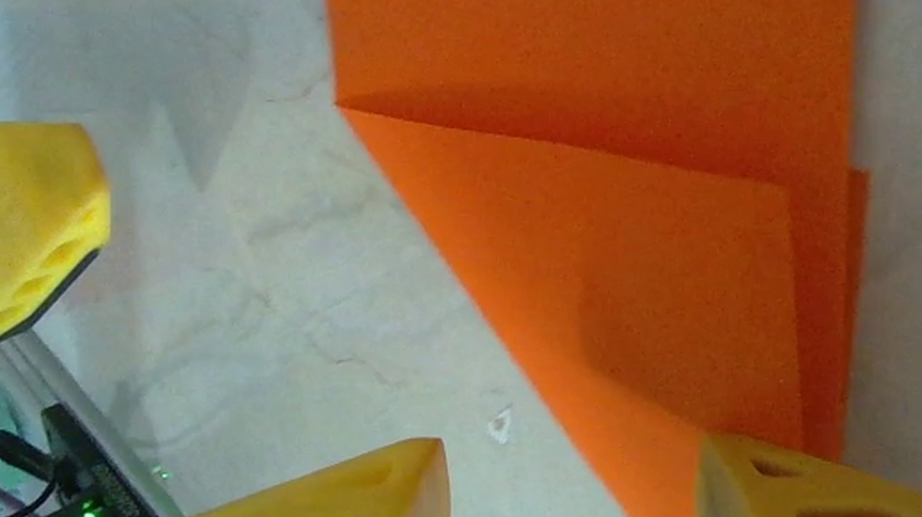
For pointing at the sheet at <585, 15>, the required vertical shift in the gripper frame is up.
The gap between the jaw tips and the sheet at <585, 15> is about 63 millimeters.
